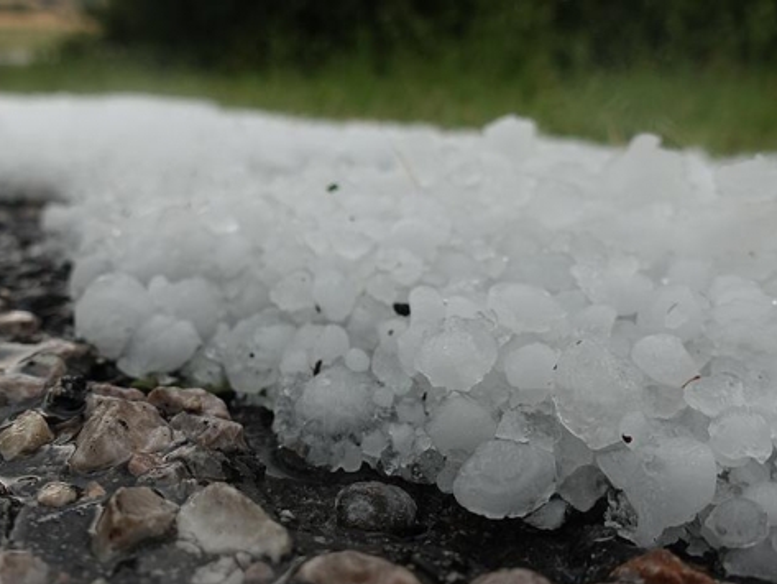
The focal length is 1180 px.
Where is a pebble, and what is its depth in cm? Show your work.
Position in the image: (230, 523)
Endpoints: (179, 509), (289, 545)
Apparent size = √((289 - 179)² + (545 - 509)²) = 116 px
Actual size ≈ 1.4 cm
Distance = focal length · actual size / apparent size = 1180 · 1.4 / 116 = 14.2 cm
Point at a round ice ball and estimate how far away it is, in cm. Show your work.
Position in the image: (506, 479)
Endpoints: (454, 489), (556, 469)
Apparent size = √((556 - 454)² + (489 - 469)²) = 104 px
Actual size ≈ 1.3 cm
Distance = focal length · actual size / apparent size = 1180 · 1.3 / 104 = 14.8 cm
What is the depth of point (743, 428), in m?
0.14
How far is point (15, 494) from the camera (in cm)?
15.0
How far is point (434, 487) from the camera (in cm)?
15.8
